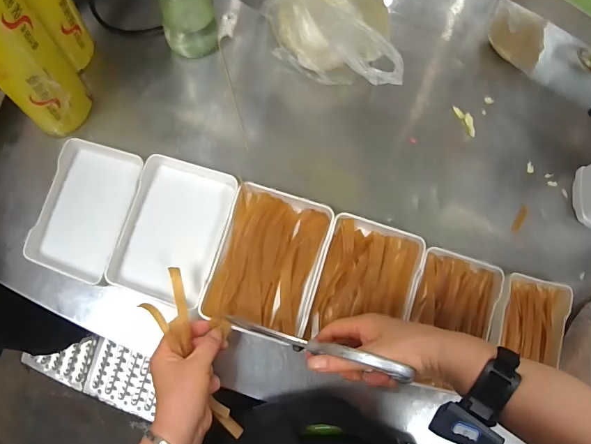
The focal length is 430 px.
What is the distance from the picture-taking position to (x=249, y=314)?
0.478m

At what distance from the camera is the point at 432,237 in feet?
1.796

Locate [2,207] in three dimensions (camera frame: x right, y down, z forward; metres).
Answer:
(-0.410, -0.023, 0.500)

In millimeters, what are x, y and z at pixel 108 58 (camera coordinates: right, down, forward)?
(-277, -247, 566)

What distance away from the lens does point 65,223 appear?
477 millimetres

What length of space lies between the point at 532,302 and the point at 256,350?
37.5 cm

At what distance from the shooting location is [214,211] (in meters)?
0.503

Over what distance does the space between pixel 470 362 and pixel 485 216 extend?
0.277 m

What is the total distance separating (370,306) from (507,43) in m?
0.463

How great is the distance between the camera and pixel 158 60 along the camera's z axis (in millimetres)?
565

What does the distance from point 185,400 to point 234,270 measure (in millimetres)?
164

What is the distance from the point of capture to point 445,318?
501 millimetres

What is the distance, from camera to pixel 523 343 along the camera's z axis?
0.500 m

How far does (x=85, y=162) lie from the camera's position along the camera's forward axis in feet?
1.665

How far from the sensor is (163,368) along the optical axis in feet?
1.300

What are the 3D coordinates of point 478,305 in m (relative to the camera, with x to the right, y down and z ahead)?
(0.237, 0.106, 0.511)
